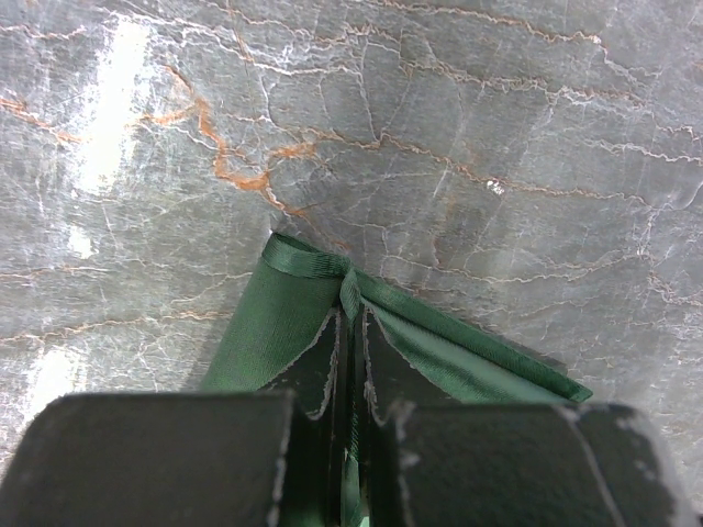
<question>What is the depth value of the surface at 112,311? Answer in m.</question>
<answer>0.141 metres</answer>
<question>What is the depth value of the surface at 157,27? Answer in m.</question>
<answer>0.110 metres</answer>
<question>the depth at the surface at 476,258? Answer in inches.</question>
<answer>6.3 inches</answer>
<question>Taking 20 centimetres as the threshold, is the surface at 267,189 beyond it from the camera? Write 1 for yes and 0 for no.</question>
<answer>0</answer>
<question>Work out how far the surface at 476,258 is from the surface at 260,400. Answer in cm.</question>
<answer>13.5 centimetres</answer>
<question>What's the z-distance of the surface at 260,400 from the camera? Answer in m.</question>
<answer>0.034 metres</answer>
